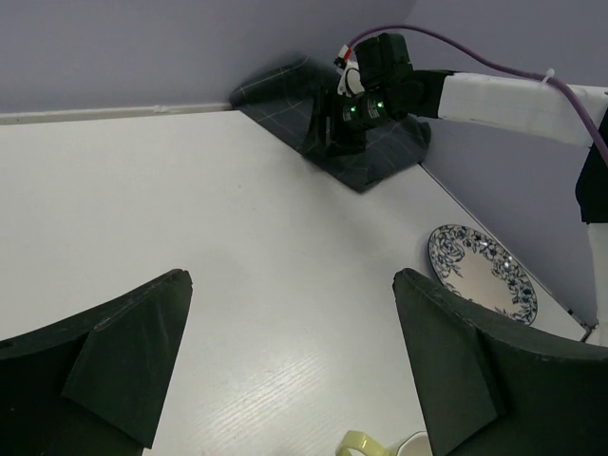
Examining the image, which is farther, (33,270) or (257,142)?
(257,142)

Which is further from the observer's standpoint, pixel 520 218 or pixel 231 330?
pixel 520 218

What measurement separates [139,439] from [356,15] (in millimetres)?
847

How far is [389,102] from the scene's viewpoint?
0.519m

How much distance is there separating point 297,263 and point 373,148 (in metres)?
0.350

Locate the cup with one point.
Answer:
(380, 443)

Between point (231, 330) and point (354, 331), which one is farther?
point (354, 331)

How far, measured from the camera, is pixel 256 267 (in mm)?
497

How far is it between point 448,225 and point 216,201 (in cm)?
42.3

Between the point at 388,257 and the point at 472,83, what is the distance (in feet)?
0.924

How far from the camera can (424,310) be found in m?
0.115

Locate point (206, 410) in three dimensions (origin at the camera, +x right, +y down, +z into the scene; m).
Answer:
(-0.099, 0.176, 0.365)

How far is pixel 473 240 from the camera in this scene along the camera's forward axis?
698mm

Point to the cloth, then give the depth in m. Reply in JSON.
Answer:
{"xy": [380, 157], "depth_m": 0.736}

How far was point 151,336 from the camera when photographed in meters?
0.113

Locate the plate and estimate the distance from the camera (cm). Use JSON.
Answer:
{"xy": [480, 271], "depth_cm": 65.8}

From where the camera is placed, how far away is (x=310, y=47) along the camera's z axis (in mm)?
761

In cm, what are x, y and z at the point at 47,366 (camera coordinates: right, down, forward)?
(-4.8, 2.5, 6.9)

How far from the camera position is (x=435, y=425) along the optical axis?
0.107 meters

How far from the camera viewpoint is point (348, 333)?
0.483m
